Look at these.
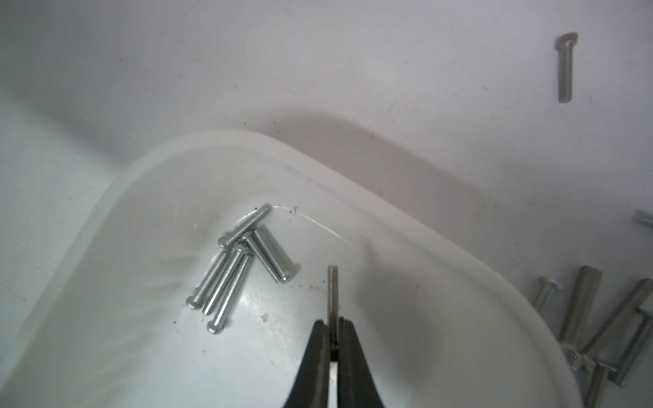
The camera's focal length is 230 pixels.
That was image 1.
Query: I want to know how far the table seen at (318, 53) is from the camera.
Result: Roughly 0.146 meters.
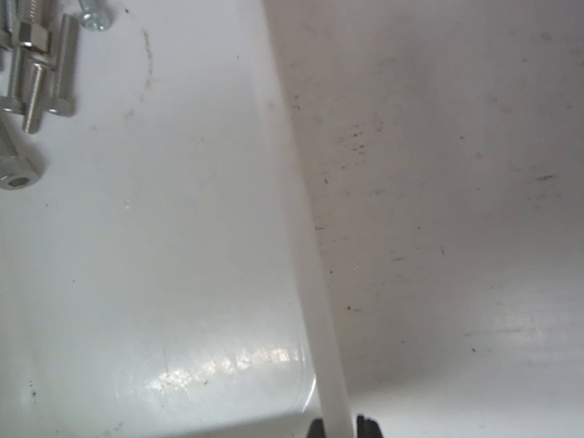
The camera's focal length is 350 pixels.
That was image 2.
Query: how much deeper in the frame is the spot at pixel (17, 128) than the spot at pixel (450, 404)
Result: Roughly 0.038 meters.
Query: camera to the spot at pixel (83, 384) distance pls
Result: Roughly 0.160 meters.
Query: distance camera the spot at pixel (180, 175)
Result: Roughly 0.142 meters.
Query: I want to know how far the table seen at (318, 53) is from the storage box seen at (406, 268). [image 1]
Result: Roughly 0.134 meters.
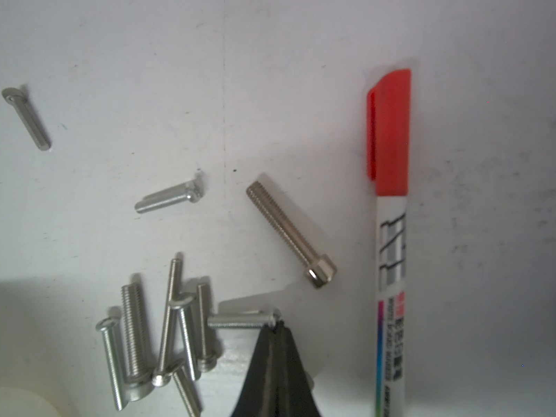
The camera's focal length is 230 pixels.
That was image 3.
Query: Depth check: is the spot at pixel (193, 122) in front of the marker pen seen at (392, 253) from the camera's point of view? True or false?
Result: False.
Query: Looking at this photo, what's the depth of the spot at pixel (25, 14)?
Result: Roughly 0.123 meters.
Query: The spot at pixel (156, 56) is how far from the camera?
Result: Roughly 0.110 meters.
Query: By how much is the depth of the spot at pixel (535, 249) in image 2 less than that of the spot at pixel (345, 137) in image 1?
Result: 0.028 meters.
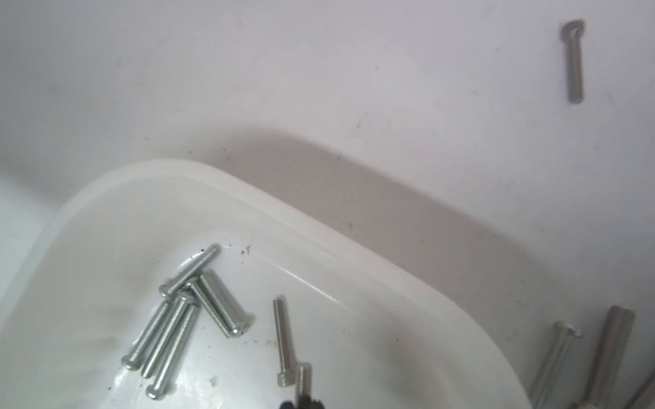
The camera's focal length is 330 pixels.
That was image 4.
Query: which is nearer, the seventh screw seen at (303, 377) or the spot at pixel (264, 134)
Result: The seventh screw seen at (303, 377).
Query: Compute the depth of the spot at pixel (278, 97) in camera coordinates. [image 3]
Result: Roughly 0.101 meters.
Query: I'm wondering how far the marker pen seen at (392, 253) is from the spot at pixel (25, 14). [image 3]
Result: Roughly 0.218 meters.
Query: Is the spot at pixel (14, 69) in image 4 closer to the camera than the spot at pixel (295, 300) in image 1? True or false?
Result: False.
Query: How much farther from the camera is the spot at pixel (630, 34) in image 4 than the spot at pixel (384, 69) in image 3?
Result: 0.079 meters.
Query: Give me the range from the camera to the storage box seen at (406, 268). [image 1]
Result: Roughly 0.127 meters.
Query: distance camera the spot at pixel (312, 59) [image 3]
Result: Roughly 0.098 meters.
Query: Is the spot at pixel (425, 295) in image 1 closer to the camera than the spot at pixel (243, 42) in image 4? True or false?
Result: True.
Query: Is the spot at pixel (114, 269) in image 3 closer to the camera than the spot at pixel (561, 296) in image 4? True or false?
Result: True.
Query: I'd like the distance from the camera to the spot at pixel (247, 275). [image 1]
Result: Roughly 0.134 meters.
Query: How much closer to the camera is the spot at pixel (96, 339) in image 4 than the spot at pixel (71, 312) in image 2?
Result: 0.024 meters.
